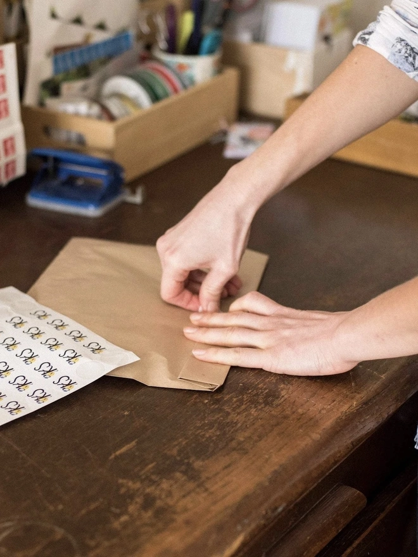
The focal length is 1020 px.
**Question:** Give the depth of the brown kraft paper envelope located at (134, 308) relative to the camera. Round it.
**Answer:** Around 110 centimeters

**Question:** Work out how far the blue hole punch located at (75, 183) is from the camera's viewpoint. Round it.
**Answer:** Around 133 centimeters

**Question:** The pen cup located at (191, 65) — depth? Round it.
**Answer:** Around 148 centimeters

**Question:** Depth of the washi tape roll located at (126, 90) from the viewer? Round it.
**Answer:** Around 141 centimeters

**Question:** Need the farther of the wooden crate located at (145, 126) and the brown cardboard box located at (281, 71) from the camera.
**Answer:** The brown cardboard box

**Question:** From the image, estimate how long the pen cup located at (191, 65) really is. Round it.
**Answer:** Around 10 centimeters

